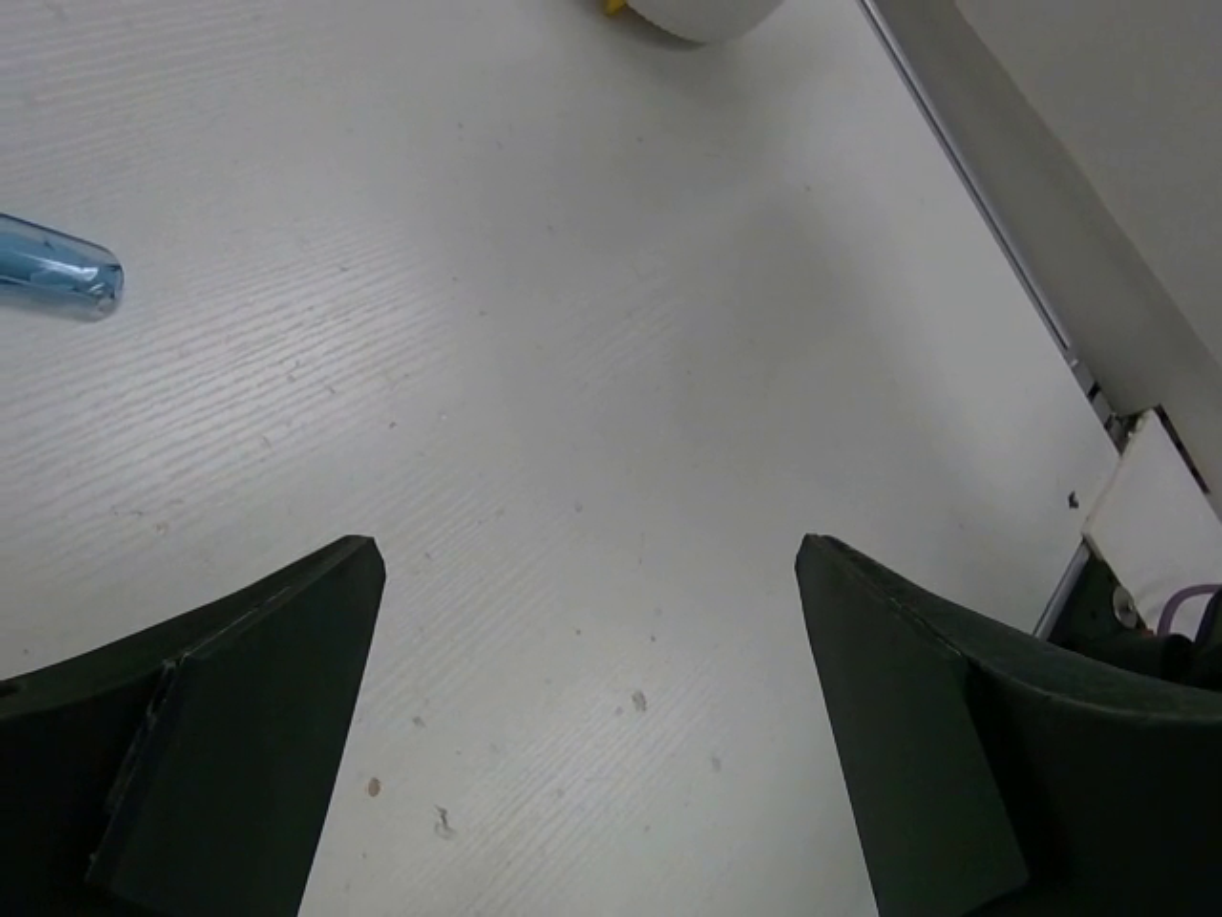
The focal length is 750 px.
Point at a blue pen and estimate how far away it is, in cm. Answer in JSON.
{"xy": [54, 264], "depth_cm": 22.4}
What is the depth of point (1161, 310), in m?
0.60
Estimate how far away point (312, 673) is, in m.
0.12
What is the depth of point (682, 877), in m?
0.29
